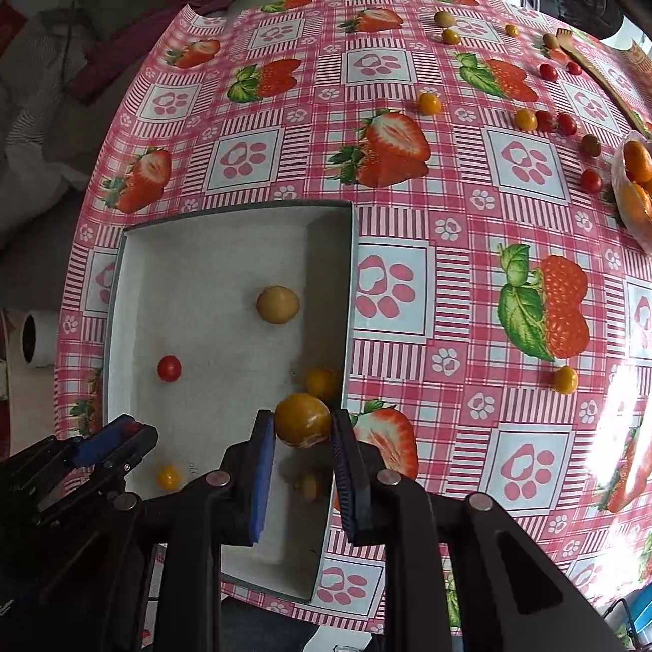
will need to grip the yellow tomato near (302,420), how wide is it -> 2.1 cm
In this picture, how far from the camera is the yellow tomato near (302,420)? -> 11.0 cm
